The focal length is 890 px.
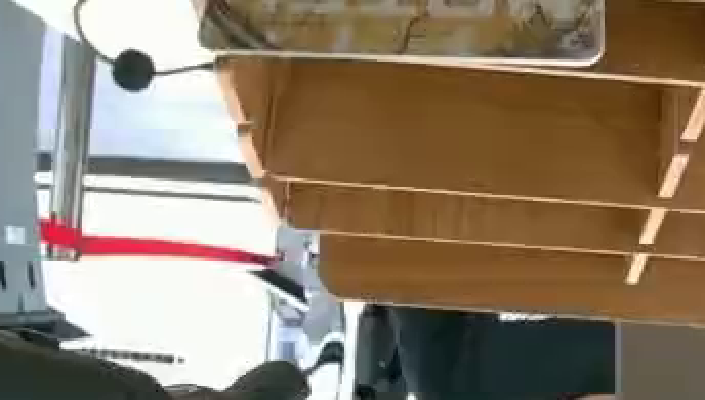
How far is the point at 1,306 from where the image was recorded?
1282mm

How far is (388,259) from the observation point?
268mm

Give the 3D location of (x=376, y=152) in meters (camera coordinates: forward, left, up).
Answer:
(0.222, -0.006, 0.012)

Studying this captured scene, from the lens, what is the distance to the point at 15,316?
52.38 inches

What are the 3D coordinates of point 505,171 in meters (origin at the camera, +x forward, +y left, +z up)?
(0.218, -0.038, 0.007)

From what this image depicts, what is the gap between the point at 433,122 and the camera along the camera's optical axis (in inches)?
8.80

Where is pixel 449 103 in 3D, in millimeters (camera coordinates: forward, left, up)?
(225, -25, 24)

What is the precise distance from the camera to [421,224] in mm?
243

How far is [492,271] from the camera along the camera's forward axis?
0.868 ft

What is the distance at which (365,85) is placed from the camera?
0.748 feet

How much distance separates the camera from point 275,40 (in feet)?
0.39

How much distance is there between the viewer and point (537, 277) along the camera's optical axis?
26.3cm
